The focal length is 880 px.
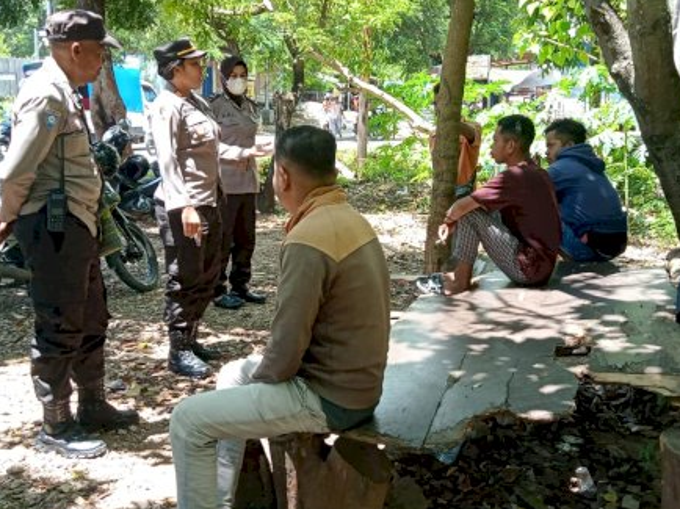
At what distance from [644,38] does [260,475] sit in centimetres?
294

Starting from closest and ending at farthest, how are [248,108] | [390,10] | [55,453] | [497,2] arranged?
[55,453] < [248,108] < [390,10] < [497,2]

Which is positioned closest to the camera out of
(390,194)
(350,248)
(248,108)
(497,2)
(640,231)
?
(350,248)

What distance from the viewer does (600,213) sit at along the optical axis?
5.36 meters

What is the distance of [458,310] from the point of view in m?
4.46

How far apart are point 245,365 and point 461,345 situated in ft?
3.35

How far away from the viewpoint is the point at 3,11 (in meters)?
15.4

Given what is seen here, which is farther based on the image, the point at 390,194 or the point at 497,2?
the point at 497,2

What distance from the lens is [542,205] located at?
4664mm

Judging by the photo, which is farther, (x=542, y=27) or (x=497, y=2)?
(x=497, y=2)

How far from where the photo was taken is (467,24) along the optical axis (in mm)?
5449

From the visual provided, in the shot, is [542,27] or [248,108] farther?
[542,27]

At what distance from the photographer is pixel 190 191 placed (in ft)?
17.4

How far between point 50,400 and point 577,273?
3103 millimetres

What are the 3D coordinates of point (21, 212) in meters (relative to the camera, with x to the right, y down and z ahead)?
(-1.41, -0.19, 3.93)

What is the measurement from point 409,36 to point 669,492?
30.4m

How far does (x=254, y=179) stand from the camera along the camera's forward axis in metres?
6.72

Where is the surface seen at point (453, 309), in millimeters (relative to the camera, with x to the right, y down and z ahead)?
(583, 281, 4490)

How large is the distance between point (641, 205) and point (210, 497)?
9573 mm

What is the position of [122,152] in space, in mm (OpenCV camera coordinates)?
(-2157, -1013, 8807)

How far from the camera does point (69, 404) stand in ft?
13.9

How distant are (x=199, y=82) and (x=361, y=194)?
8.37m

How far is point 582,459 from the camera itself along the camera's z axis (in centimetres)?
430
